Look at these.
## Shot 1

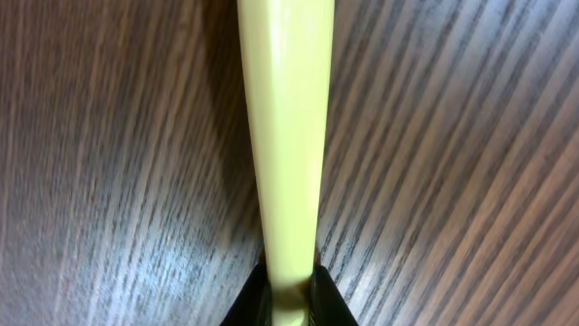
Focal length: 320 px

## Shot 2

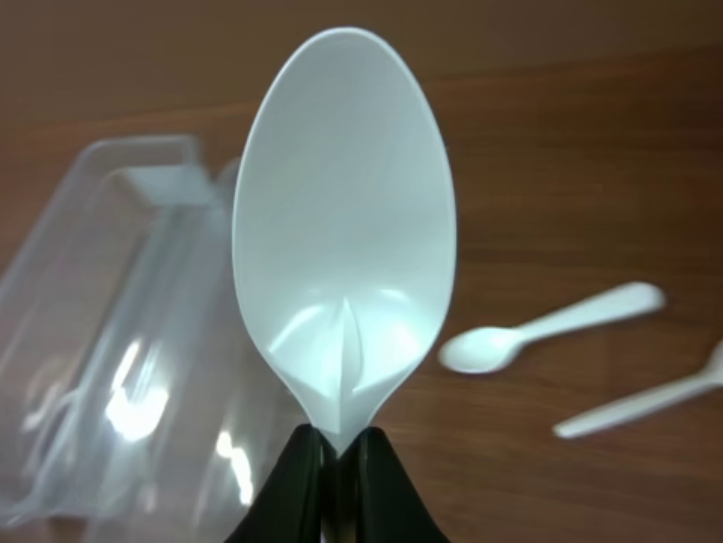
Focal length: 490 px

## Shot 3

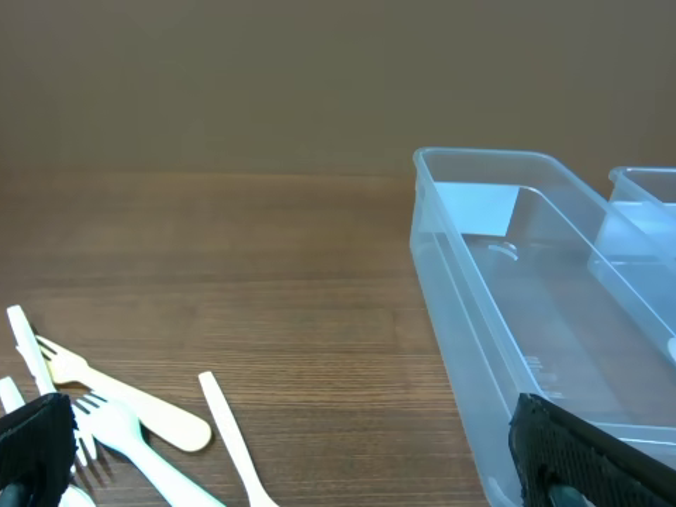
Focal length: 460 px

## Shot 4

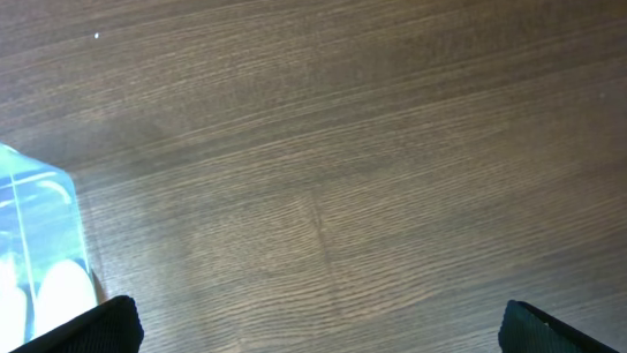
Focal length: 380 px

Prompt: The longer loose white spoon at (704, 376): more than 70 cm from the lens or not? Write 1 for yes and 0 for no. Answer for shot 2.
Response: 0

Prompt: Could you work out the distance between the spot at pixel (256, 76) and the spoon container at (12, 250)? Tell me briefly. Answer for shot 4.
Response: Close to 22.2 cm.

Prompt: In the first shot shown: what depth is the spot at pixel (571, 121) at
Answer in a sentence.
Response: It's about 8.6 cm away.

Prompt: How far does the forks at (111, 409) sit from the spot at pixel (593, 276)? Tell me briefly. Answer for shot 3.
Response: Close to 39.5 cm.

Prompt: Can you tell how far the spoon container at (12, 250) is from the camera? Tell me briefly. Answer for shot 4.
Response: Around 27.4 cm.

